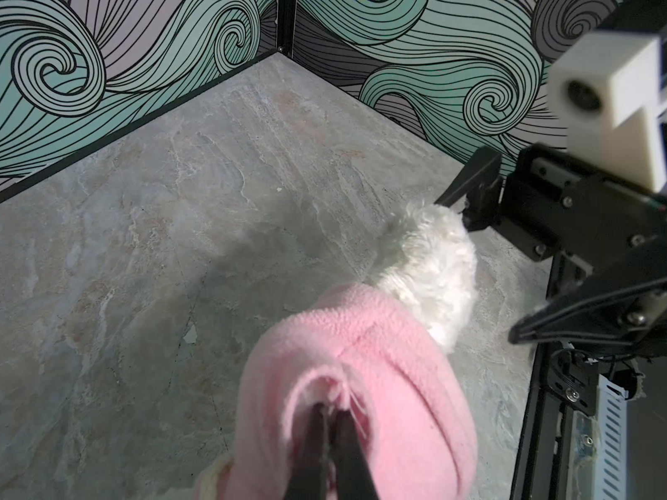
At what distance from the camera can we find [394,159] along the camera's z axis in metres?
0.56

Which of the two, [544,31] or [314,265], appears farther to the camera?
[544,31]

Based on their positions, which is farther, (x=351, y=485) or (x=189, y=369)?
(x=189, y=369)

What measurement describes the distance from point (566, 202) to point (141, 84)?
24.31 inches

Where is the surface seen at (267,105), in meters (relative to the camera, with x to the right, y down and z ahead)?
(-0.135, -0.271, 0.567)

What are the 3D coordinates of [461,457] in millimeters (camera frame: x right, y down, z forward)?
(54, 82, 117)

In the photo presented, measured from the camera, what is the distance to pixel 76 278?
1.086 feet

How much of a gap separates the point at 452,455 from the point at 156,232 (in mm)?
411

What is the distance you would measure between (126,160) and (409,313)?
49.3cm

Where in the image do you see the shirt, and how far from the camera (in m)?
(386, 346), 0.115 m

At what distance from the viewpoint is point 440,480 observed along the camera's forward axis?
110 mm

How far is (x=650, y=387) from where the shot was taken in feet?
1.39

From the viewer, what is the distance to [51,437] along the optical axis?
25.6cm

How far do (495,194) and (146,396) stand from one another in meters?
0.38

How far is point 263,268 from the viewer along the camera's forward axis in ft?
1.28

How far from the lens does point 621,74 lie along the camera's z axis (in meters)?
0.12

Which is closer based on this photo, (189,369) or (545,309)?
(545,309)

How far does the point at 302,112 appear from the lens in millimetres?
580
